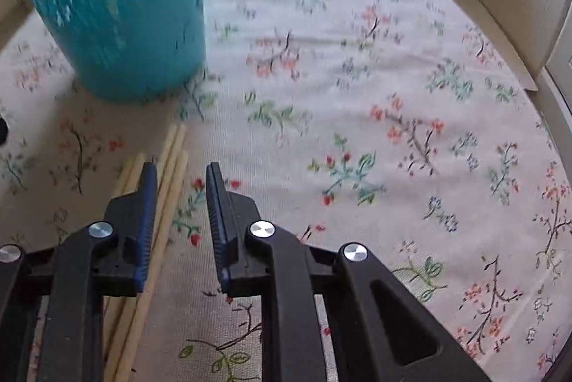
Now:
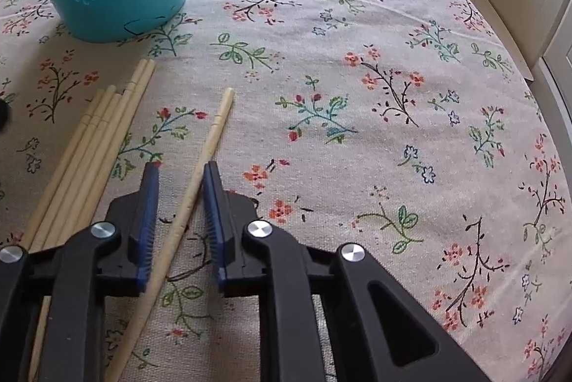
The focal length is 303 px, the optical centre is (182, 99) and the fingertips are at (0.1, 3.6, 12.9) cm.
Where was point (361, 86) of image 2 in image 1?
[387, 141]
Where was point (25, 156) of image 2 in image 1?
[55, 229]
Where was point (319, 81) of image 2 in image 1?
[348, 140]
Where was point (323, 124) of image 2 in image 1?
[354, 185]
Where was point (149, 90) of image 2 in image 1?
[181, 159]
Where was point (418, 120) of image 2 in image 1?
[440, 169]
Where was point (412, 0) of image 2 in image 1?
[427, 38]
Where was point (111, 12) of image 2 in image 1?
[132, 71]
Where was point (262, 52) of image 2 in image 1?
[290, 112]
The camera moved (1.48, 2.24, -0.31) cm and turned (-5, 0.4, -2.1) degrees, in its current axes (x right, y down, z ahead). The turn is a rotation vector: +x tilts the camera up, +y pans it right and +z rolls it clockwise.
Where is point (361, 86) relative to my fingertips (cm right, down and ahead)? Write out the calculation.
In image 1: (387, 141)
Lens distortion: too large to triangulate
Depth by eye ≈ 14.5 cm
Right of the camera ≈ 9.8 cm
Down from the camera ≈ -0.7 cm
Offset = (right, down, depth) − fingertips = (9.8, -0.7, 14.5) − (0.1, 3.6, 12.9) = (9.7, -4.3, 1.6) cm
Would the fingertips close on that exact spot? no
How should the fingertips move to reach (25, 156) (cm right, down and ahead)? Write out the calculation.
In image 1: (55, 229)
Lens distortion: too large to triangulate
Depth by eye ≈ 14.9 cm
Right of the camera ≈ -8.6 cm
Down from the camera ≈ 3.1 cm
Offset = (right, down, depth) − fingertips = (-8.6, 3.1, 14.9) − (0.1, 3.6, 12.9) = (-8.7, -0.5, 2.0) cm
Would the fingertips close on that exact spot? no
